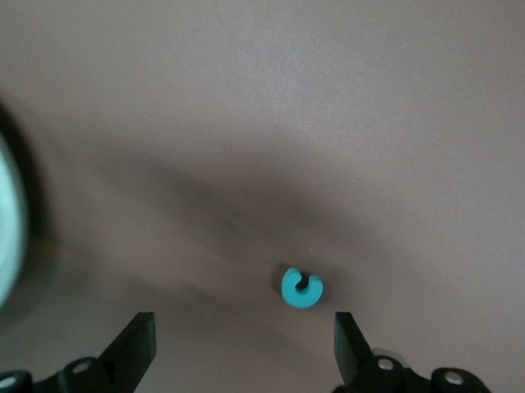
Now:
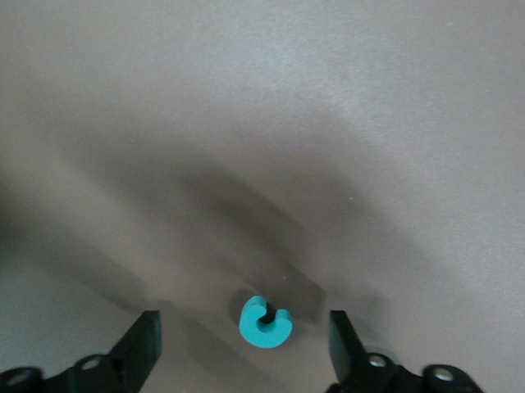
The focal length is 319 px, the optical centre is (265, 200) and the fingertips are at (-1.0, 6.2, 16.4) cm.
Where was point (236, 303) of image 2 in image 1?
[277, 274]
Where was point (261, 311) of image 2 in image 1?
[297, 279]
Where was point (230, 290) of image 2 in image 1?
[270, 264]
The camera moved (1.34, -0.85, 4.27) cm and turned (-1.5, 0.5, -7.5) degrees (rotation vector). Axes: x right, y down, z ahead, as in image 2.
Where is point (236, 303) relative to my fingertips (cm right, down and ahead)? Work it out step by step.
In image 1: (277, 274)
Lens distortion: small
With the camera's turn undone = (277, 274) rotated by (1.5, -0.5, 7.5) degrees = (265, 266)
Parallax in y = 266 - 303 = -37 px
Pixels from centre = 266 - 200 = 66 px
Depth = (focal length · move down - pixels from centre · move ahead) / parallax = (319 · (-0.85) - 66 · 4.27) / (-37) = (-271.15 - 281.82) / (-37) = -552.97 / (-37) = 14.9 cm
Right of the camera = (x - centre x) · depth / focal length = (236 - 265) · 14.9 / 319 = -1.4 cm
Down from the camera = (y - centre y) · depth / focal length = (303 - 200) · 14.9 / 319 = 4.8 cm
Offset = (right, down, depth) - fingertips = (-1.4, 4.8, 14.9) - (-1.0, 6.2, 16.4) = (-0.4, -1.4, -1.5) cm
Between the fingers? maybe
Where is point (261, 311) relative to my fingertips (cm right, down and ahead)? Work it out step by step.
In image 1: (297, 279)
Lens distortion: small
With the camera's turn undone = (297, 279) rotated by (1.5, -0.5, 7.5) degrees = (284, 273)
Parallax in y = 273 - 311 = -38 px
Pixels from centre = 273 - 200 = 73 px
Depth = (focal length · move down - pixels from centre · move ahead) / parallax = (319 · (-0.85) - 73 · 4.27) / (-38) = (-271.15 - 311.71) / (-38) = -582.86 / (-38) = 15.3 cm
Right of the camera = (x - centre x) · depth / focal length = (261 - 265) · 15.3 / 319 = -0.2 cm
Down from the camera = (y - centre y) · depth / focal length = (311 - 200) · 15.3 / 319 = 5.3 cm
Offset = (right, down, depth) - fingertips = (-0.2, 5.3, 15.3) - (-1.0, 6.2, 16.4) = (0.8, -0.9, -1.1) cm
Between the fingers? yes
